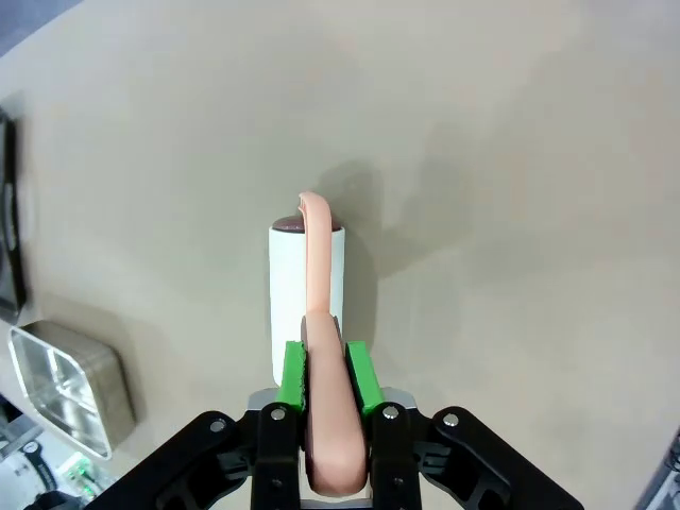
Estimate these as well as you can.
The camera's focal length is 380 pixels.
Which is at a greater distance from the camera, the spot at (285, 55) or the spot at (139, 491)?
the spot at (285, 55)
Which is at a greater distance from the camera, the spot at (383, 254) or the white roll @ (287, 287)?
the spot at (383, 254)
Which is at a greater distance from the camera, the spot at (283, 406) or the spot at (151, 351)?
the spot at (151, 351)
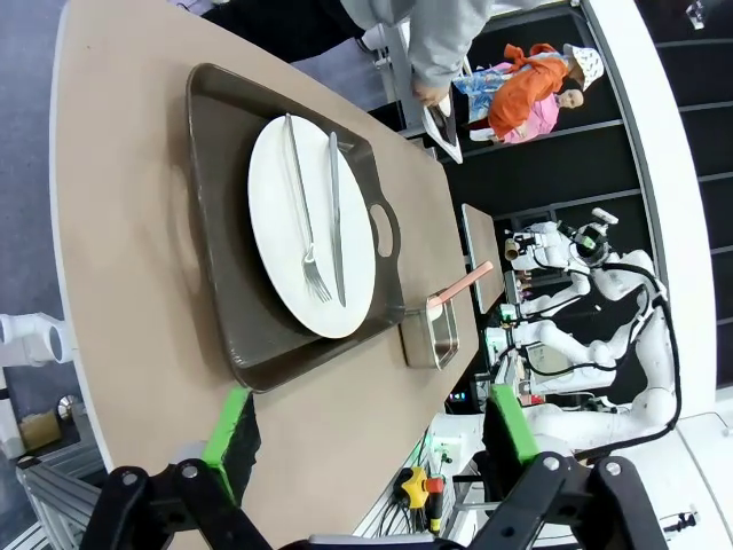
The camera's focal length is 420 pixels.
Which is at a greater distance from the camera, the tray @ (217, 194) or the spot at (40, 211)?
the spot at (40, 211)
Which is at a greater distance from the camera, the spot at (443, 449) or the spot at (717, 160)?
the spot at (717, 160)
Which is at a greater distance from the camera, the spot at (263, 351) or the spot at (517, 26)?
the spot at (517, 26)
